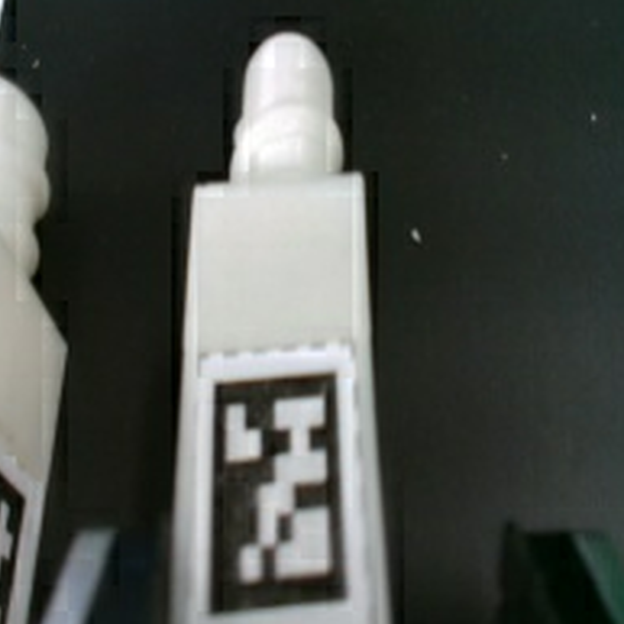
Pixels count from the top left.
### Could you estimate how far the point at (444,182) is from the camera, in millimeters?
124 millimeters.

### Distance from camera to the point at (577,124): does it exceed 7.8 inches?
Nope.

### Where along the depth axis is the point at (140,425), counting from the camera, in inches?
4.4 inches.

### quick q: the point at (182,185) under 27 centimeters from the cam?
Yep.

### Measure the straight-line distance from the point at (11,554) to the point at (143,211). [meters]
0.052 meters.

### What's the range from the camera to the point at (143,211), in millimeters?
126 millimeters.

